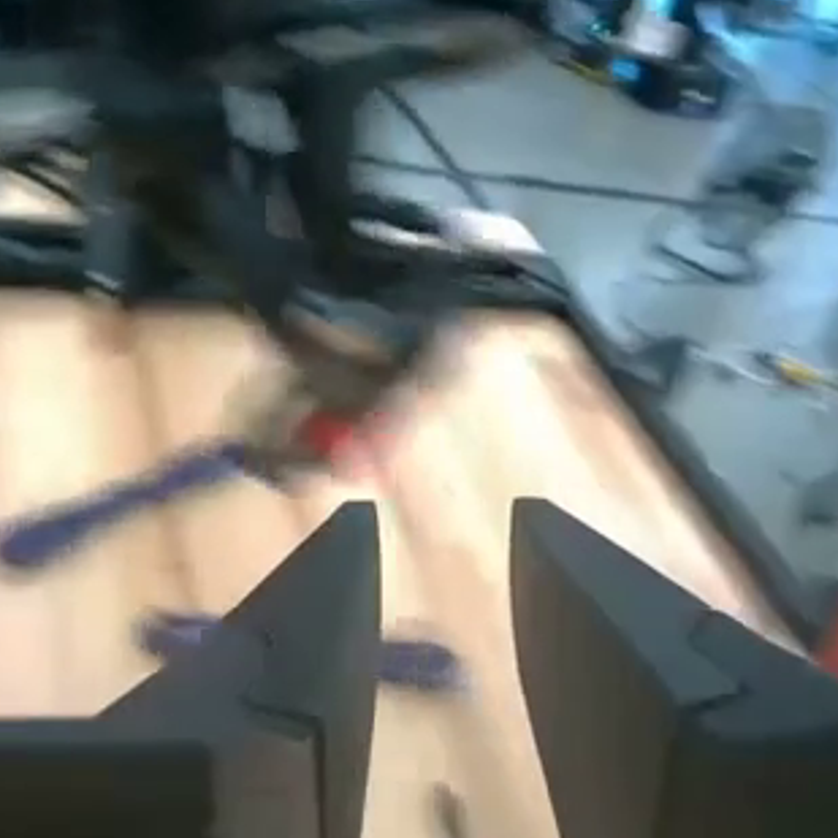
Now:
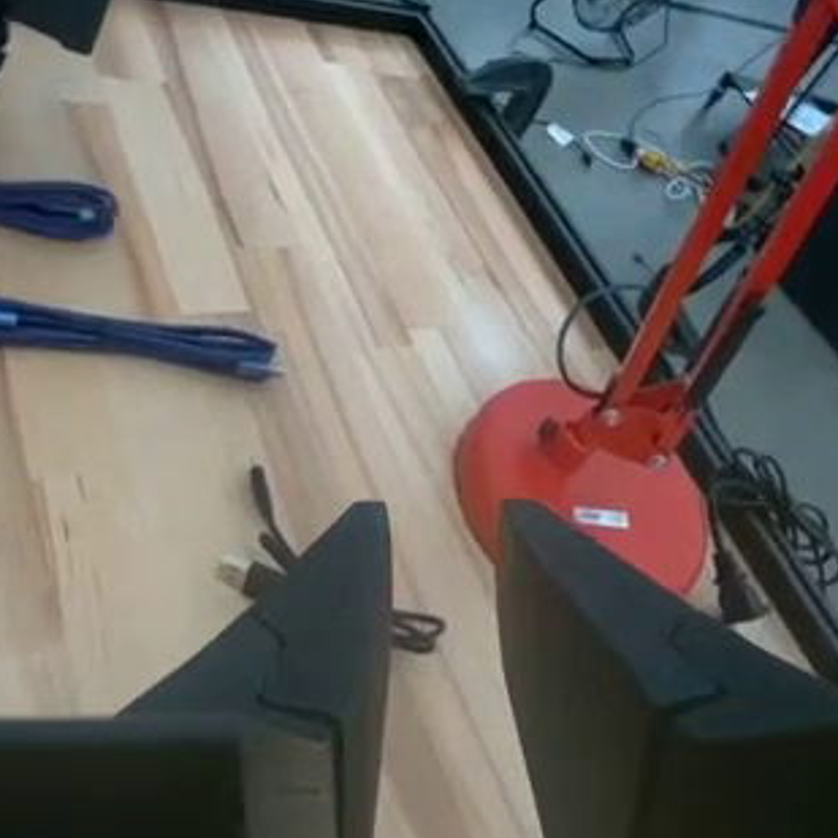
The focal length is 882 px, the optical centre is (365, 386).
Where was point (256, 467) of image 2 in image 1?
[447, 787]
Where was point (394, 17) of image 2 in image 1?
[542, 304]
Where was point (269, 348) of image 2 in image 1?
[453, 655]
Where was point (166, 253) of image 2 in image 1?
hidden
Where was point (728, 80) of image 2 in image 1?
out of view
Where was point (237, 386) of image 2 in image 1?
[422, 695]
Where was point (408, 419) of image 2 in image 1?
hidden
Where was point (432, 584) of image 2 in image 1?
out of view
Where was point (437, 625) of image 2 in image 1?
out of view
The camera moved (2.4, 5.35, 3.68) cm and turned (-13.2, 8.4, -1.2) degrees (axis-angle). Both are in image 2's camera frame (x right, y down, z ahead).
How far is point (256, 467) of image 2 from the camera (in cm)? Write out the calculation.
Match in image 1: (447, 787)
Lens distortion: small
With the camera's turn undone = (447, 787) rotated by (13.2, -8.4, 1.2) degrees = (310, 561)
Disparity in y = 561 − 467 = 94 px
Pixels from centre = 561 − 386 = 175 px
Depth = (focal length × move down − pixels from centre × move ahead) / disparity = (882 × 5.35 − 175 × 3.68) / 94 = (4718.7 − 644) / 94 = 4074.7 / 94 = 43.3 cm
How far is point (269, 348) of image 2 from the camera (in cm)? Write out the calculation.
Match in image 1: (453, 655)
Lens distortion: small
With the camera's turn undone = (453, 655) rotated by (13.2, -8.4, 1.2) degrees = (319, 444)
Disparity in y = 444 − 348 = 96 px
Pixels from centre = 444 − 386 = 58 px
Depth = (focal length × move down − pixels from centre × move ahead) / disparity = (882 × 5.35 − 58 × 3.68) / 96 = (4718.7 − 213.44) / 96 = 4505.26 / 96 = 46.9 cm
